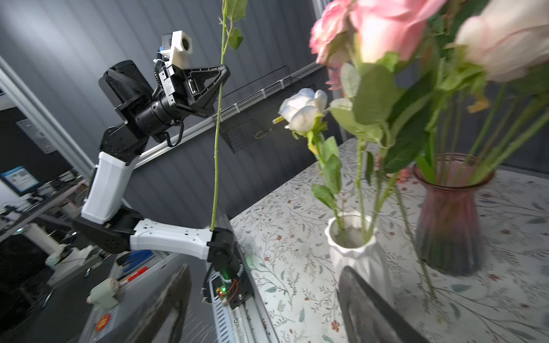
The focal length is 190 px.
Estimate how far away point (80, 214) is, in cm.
42.0
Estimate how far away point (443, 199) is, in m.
0.318
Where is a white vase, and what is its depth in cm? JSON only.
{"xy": [364, 257], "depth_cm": 25.8}
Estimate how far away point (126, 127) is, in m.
0.365
